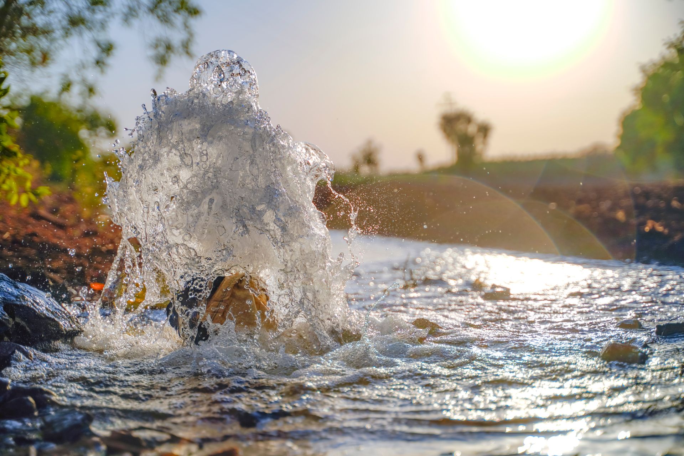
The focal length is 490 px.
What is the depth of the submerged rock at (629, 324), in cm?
379.5
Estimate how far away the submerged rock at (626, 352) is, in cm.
292.8
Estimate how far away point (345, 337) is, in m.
3.559
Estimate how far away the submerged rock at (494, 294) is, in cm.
541.8
